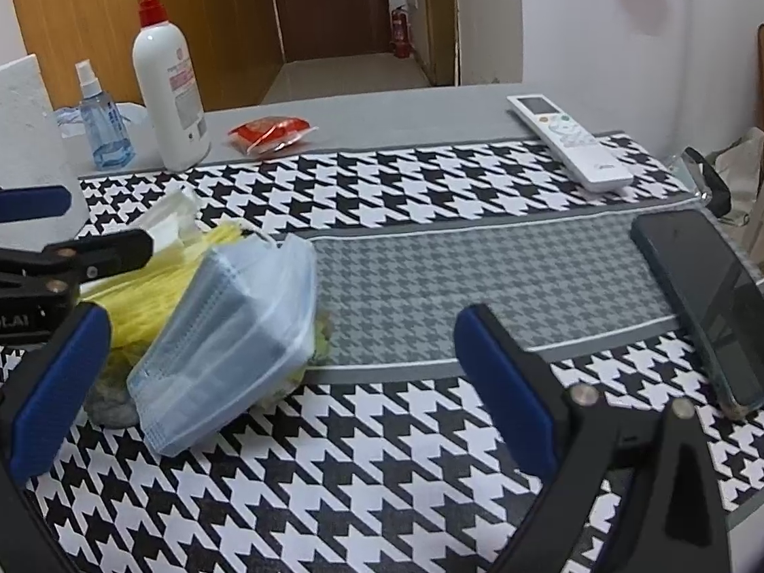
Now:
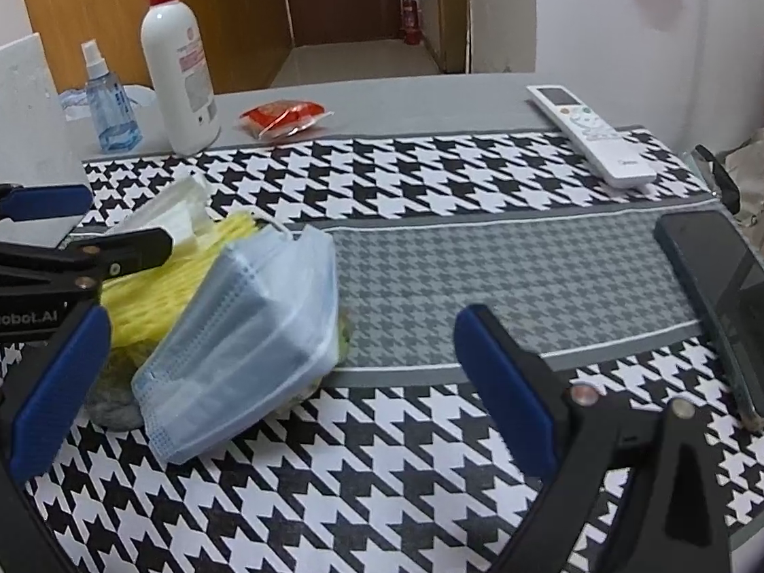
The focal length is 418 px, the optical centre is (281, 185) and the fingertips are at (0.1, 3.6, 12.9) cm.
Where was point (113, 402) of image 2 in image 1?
[110, 400]
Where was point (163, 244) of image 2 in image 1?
[143, 246]
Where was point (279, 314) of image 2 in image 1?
[259, 310]
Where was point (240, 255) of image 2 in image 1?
[224, 257]
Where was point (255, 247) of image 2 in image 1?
[239, 252]
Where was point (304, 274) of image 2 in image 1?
[283, 275]
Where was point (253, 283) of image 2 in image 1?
[235, 282]
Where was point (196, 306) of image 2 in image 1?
[184, 306]
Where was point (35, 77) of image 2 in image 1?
[33, 97]
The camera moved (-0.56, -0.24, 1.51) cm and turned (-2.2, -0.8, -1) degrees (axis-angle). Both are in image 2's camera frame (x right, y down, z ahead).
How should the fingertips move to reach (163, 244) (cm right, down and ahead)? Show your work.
Match in image 1: (143, 246)
Lens distortion: too large to triangulate
Estimated depth ~ 18.3 cm
Right of the camera ~ -5.3 cm
Down from the camera ~ 2.7 cm
Offset = (right, down, depth) - fingertips = (-5.3, 2.7, 18.3) - (0.1, 3.6, 12.9) = (-5.4, -0.9, 5.4) cm
If I closed now, would that point be between the fingertips? no
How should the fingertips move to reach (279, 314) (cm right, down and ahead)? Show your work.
Match in image 1: (259, 310)
Lens distortion: small
Corrected for the turn = (259, 310) rotated by (2.2, 0.8, 1) degrees = (263, 292)
Shift in y = 292 - 314 = -22 px
Pixels from centre = 292 - 185 = 107 px
Depth = (focal length * move down - pixels from centre * move ahead) / shift = (418 * (-0.24) - 107 * 1.51) / (-22) = (-100.32 - 161.57) / (-22) = -261.89 / (-22) = 11.9 cm
Right of the camera = (x - centre x) * depth / focal length = (279 - 281) * 11.9 / 418 = -0.1 cm
Down from the camera = (y - centre y) * depth / focal length = (314 - 185) * 11.9 / 418 = 3.7 cm
Offset = (right, down, depth) - fingertips = (-0.1, 3.7, 11.9) - (0.1, 3.6, 12.9) = (-0.2, 0.1, -1.0) cm
If I closed now, would that point be between the fingertips? yes
